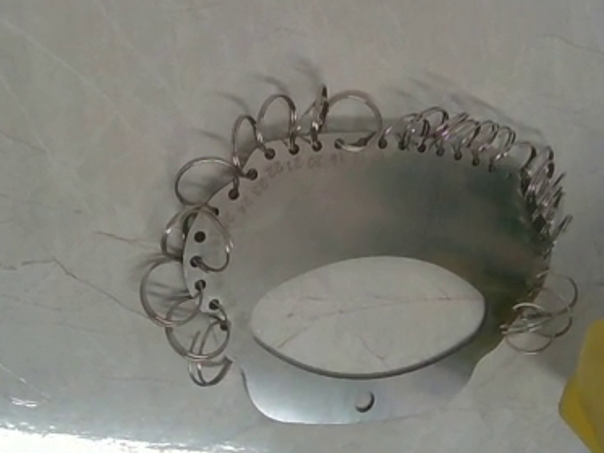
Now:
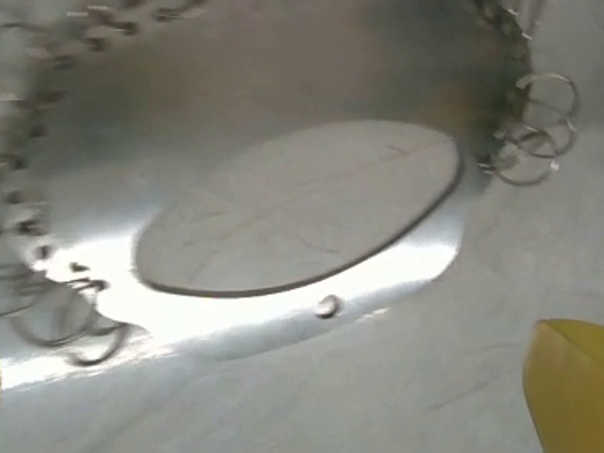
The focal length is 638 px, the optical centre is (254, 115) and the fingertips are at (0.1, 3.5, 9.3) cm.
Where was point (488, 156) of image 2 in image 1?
[505, 321]
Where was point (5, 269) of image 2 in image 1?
[166, 289]
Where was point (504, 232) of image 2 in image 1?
[497, 387]
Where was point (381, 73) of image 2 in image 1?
[453, 233]
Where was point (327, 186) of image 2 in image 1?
[393, 306]
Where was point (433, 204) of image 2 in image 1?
[457, 346]
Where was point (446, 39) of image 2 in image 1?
[500, 224]
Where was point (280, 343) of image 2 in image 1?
[322, 421]
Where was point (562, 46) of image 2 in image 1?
[570, 256]
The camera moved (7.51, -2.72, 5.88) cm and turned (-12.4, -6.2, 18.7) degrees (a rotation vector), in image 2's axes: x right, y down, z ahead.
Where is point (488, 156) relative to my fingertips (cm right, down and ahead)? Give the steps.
Same point in image 1: (505, 321)
Lens distortion: small
With the camera's turn undone = (505, 321) rotated by (12.4, 6.2, -18.7) degrees = (611, 83)
Disparity in x = 611 - 488 = 123 px
Pixels from centre = 611 - 254 = 357 px
Depth = (focal length · move right - pixels from centre · move ahead) / disparity = (638 · 7.51 - 357 · 5.88) / 123 = (4791.38 - 2099.16) / 123 = 2692.22 / 123 = 21.9 cm
Right of the camera = (x - centre x) · depth / focal length = (488 - 254) · 21.9 / 638 = 8.0 cm
Down from the camera = (y - centre y) · depth / focal length = (156 - 115) · 21.9 / 638 = 1.4 cm
From the fingertips = (right, down, depth) - fingertips = (8.0, 1.4, 21.9) - (0.1, 3.5, 9.3) = (7.9, -2.1, 12.6) cm
If I closed now, would that point be between the fingertips? no
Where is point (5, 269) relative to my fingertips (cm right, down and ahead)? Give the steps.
Same point in image 1: (166, 289)
Lens distortion: small
With the camera's turn undone = (166, 289) rotated by (12.4, 6.2, -18.7) degrees = (273, 156)
Disparity in x = 273 - 5 = 268 px
Pixels from centre = 273 - 254 = 19 px
Depth = (focal length · move right - pixels from centre · move ahead) / disparity = (638 · 7.51 - 19 · 5.88) / 268 = (4791.38 - 111.72) / 268 = 4679.66 / 268 = 17.5 cm
Right of the camera = (x - centre x) · depth / focal length = (5 - 254) · 17.5 / 638 = -6.8 cm
Down from the camera = (y - centre y) · depth / focal length = (269 - 115) · 17.5 / 638 = 4.2 cm
From the fingertips = (right, down, depth) - fingertips = (-6.8, 4.2, 17.5) - (0.1, 3.5, 9.3) = (-6.9, 0.7, 8.2) cm
If I closed now, would that point be between the fingertips? no
